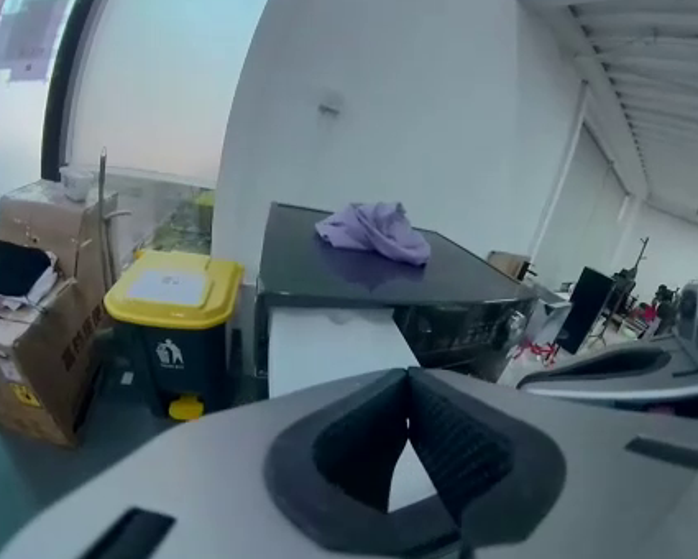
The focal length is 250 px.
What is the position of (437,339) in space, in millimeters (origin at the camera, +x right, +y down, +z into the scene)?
(143, 102, 389)

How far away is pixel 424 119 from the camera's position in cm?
98.9

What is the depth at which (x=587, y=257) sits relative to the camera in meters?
2.84

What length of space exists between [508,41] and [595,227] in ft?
11.17

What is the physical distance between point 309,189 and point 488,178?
1089mm

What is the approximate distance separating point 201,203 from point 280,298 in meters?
1.11

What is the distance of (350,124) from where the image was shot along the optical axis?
918 mm

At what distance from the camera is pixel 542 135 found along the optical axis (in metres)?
1.26

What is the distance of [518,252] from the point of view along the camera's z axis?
1762 millimetres

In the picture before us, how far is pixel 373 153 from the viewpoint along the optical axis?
1.01 metres

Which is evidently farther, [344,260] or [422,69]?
[422,69]

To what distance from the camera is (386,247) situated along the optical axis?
47.3 cm

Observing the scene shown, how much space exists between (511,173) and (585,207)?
214.7cm

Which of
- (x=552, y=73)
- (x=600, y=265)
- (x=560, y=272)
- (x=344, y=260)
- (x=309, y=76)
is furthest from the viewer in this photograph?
(x=600, y=265)

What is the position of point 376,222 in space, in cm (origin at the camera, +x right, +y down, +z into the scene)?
(5.3, -11.1, 47.1)

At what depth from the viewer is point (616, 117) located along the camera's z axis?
135.1cm

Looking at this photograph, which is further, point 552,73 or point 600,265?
point 600,265

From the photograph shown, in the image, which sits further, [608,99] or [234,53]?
[608,99]

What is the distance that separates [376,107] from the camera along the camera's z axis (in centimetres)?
90.9

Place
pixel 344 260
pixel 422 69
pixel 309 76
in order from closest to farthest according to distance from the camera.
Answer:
pixel 344 260 → pixel 309 76 → pixel 422 69

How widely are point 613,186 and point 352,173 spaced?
4411 millimetres

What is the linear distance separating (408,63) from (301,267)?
1085 mm

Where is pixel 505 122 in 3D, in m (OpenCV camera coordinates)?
(0.917, -0.952, 1.115)
